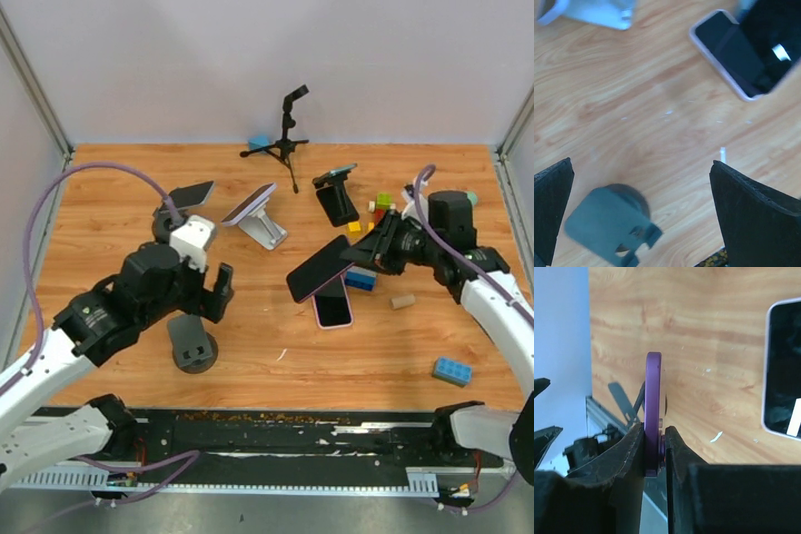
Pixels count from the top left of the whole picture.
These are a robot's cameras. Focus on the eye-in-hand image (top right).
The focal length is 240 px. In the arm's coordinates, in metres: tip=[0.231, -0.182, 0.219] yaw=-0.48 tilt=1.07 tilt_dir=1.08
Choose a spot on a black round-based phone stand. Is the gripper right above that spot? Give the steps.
Black round-based phone stand: at (612, 225)
Going straight down, the gripper lands at: (637, 173)
Error right in the picture ≈ -0.030 m
Error up in the picture ≈ -0.062 m
Picture right, in the arm's axes = (cos(yaw), sin(yaw)) = (cos(-0.48), sin(-0.48)) = (0.887, -0.462)
Picture up, in the arm's axes = (-sin(yaw), cos(yaw)) = (0.462, 0.887)
Move = error right × picture right + error up × picture up = -0.030 × (0.887, -0.462) + (-0.062) × (0.462, 0.887) = (-0.055, -0.041) m
Target = tip + move = (0.231, -0.182) + (-0.055, -0.041) = (0.176, -0.223) m
Length of the move = √((-0.055)² + (-0.041)²) = 0.069 m
Lined up (within 0.02 m)? 0.069 ≥ 0.02, so no
